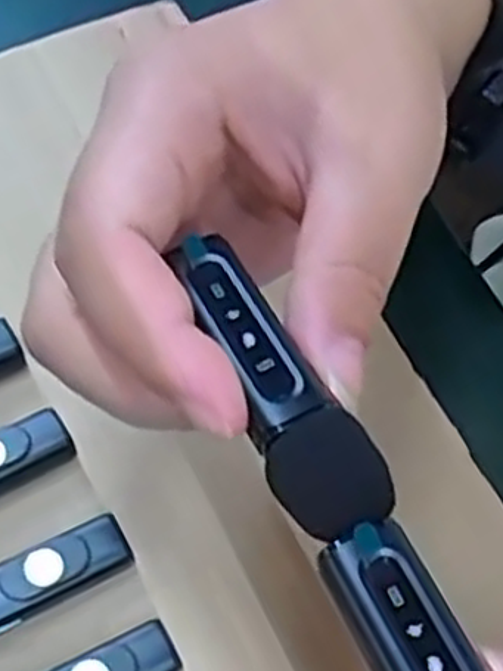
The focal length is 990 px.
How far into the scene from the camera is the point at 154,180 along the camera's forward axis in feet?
0.60

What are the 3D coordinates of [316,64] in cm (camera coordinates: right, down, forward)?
(1.3, -5.5, 20.5)

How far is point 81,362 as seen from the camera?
0.640 feet

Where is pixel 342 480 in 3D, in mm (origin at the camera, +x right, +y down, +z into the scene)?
(16, 26, 172)

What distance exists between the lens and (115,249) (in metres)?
0.18

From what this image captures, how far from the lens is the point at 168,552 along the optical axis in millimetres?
257

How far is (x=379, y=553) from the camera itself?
162 millimetres

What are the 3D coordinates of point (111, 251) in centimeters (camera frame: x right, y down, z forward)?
(-2.5, -1.5, 17.6)

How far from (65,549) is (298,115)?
13.0cm

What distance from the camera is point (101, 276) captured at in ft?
0.58

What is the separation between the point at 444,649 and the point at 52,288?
0.332 ft

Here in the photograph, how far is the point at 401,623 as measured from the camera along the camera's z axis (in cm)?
15.7

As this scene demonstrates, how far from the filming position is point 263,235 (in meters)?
0.24

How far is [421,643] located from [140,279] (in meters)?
0.08

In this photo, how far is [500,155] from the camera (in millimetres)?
289

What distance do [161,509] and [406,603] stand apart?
113mm

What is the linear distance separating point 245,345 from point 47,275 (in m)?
0.04

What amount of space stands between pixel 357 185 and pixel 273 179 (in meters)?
0.02
